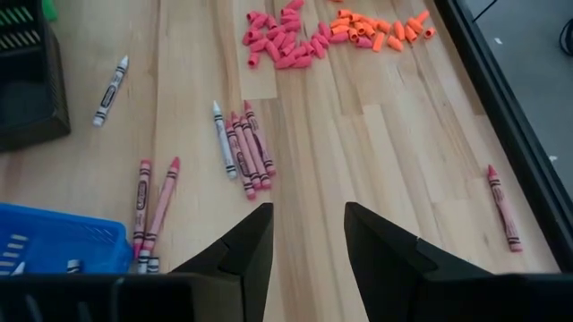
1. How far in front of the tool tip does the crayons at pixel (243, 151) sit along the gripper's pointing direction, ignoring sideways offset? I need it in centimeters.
18.8 cm or so.
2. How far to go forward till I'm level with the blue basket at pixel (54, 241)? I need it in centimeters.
About 11.7 cm, forward only.
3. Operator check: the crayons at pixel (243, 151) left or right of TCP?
Left, judging by the image.
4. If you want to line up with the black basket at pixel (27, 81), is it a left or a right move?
Going by the photo, left.
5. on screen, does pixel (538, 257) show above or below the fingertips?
In the photo, pixel (538, 257) is below the fingertips.
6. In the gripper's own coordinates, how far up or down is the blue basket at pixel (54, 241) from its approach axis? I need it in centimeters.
Move the gripper 9.8 cm down.
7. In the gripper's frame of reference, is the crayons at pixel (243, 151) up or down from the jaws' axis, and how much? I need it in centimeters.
It's 3.8 cm down.
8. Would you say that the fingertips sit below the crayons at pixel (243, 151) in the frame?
Yes.
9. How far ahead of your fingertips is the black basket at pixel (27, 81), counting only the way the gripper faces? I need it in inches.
9.0 in along the approach axis.
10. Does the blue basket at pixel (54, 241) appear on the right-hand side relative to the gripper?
no
